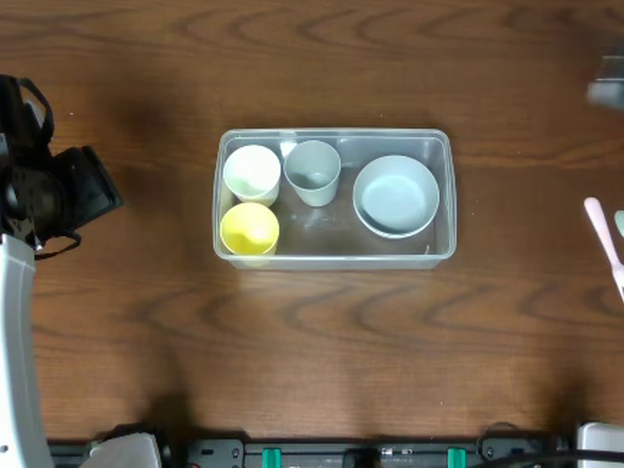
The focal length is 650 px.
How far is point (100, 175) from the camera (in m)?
0.635
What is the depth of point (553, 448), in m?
0.722
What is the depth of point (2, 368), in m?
0.402
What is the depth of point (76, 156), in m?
0.613
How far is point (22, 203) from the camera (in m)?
0.451
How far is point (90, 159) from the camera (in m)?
0.640
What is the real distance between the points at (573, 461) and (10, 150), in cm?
62.2
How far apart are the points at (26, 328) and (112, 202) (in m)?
0.203
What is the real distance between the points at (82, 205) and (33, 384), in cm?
21.8
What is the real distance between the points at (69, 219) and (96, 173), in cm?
5.4
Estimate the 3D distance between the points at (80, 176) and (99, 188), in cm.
2.0
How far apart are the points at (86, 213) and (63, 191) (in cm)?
4.0
